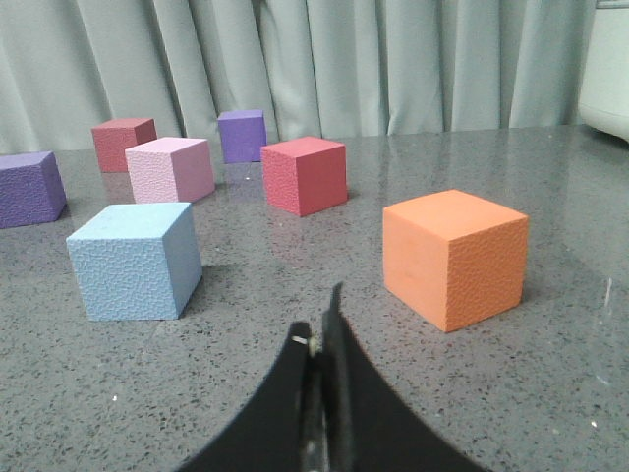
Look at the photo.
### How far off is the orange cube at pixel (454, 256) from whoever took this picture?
Approx. 26.1 centimeters.

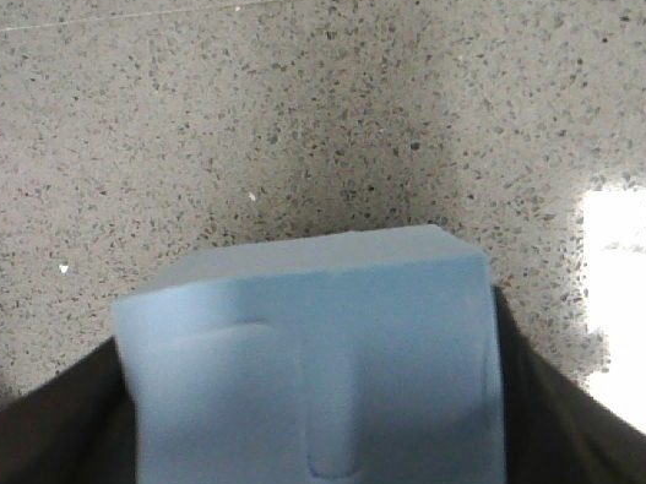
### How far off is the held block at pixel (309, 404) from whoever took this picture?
Approx. 8.9 centimeters.

